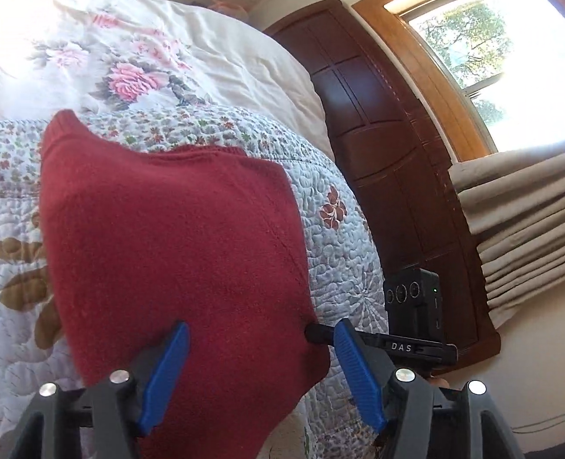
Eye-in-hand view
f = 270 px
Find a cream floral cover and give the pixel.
(131, 66)

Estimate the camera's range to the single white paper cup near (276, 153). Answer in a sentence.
I'd need a view that shows the single white paper cup, and this one doesn't.

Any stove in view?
No

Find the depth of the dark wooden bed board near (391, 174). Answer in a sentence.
That's 93.5 centimetres.

